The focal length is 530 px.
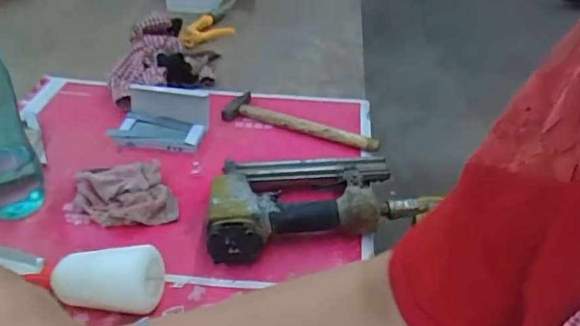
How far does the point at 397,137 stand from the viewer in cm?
204.2

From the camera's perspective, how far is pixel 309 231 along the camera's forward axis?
60.4 cm

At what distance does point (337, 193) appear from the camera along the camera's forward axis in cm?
65.2

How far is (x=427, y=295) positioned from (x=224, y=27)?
92.5 centimetres

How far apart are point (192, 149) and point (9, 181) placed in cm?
23.6

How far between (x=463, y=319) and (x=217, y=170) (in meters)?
0.498

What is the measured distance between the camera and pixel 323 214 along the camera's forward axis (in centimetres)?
59.5

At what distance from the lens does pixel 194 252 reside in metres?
0.597

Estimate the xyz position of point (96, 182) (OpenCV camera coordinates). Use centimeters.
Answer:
(-24.3, 2.4, 66.0)

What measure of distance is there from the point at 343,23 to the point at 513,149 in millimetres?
1115

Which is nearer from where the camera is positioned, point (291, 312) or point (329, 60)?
point (291, 312)

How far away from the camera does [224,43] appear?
106.4 centimetres

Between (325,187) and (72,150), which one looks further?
(72,150)

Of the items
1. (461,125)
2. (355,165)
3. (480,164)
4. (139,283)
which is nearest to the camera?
(480,164)

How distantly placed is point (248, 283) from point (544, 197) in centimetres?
37.7

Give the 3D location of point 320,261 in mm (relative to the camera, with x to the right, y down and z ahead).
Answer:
(34, 110, 587)

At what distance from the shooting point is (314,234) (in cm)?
61.3

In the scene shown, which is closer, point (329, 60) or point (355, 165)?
point (355, 165)

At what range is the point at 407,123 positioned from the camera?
2.102m

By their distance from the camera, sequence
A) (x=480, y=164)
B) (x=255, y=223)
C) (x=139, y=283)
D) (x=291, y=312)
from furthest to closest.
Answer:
1. (x=255, y=223)
2. (x=139, y=283)
3. (x=291, y=312)
4. (x=480, y=164)

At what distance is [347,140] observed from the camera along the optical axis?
76.8 centimetres

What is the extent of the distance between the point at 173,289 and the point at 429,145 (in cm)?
170.3

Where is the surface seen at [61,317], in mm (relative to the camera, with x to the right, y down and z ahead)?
(-173, 117, 398)
